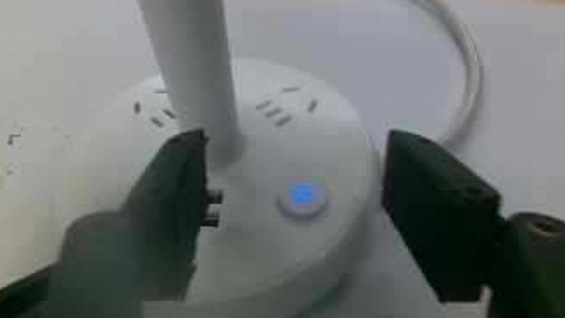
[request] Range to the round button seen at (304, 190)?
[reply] approx. 11.9 cm
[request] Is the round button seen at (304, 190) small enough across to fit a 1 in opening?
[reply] yes
